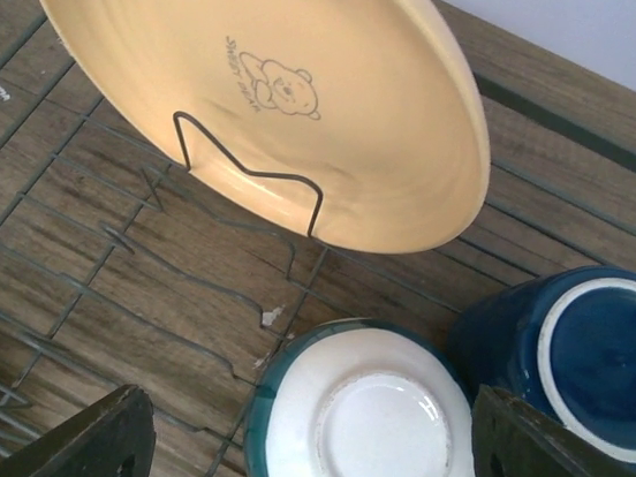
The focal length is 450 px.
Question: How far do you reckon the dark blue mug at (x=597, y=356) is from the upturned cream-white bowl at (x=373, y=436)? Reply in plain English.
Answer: I get 9.5 cm.

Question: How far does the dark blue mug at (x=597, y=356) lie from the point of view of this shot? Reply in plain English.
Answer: It's about 17.9 cm away.

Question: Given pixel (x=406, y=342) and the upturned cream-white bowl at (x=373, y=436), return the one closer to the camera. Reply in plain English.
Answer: Pretty sure it's the upturned cream-white bowl at (x=373, y=436).

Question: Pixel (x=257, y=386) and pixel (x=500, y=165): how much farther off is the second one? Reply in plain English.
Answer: 11.3 cm behind.

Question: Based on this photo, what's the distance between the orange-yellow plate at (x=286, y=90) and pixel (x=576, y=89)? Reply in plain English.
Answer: The distance is about 27.1 cm.

